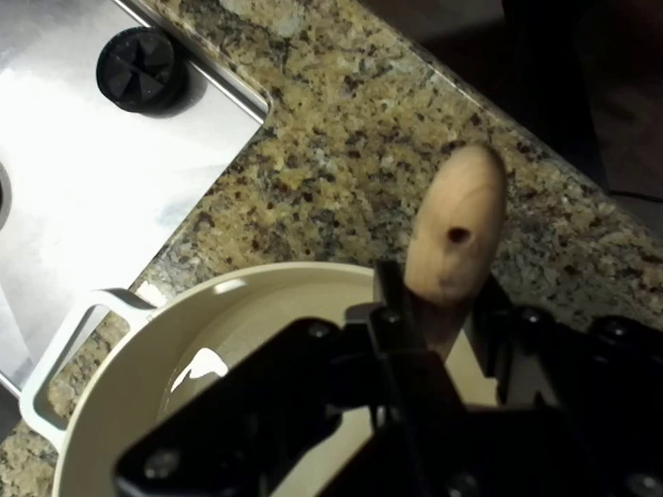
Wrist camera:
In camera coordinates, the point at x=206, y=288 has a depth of 235 mm.
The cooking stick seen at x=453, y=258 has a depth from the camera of 135 mm.
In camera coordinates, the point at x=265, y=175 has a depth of 344 mm.
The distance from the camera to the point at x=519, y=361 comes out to 128 mm.
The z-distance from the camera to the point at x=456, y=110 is 329 mm.
